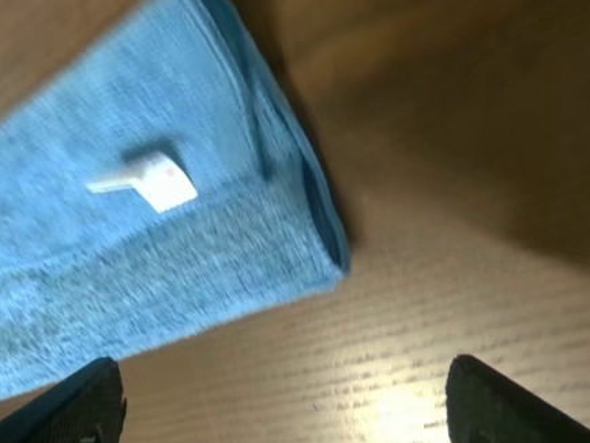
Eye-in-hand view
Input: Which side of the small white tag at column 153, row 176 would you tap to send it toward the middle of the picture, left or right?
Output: left
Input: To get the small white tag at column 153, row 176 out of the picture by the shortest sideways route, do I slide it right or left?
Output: left
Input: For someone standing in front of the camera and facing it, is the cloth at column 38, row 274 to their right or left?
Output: right
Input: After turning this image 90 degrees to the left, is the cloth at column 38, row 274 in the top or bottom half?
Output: bottom
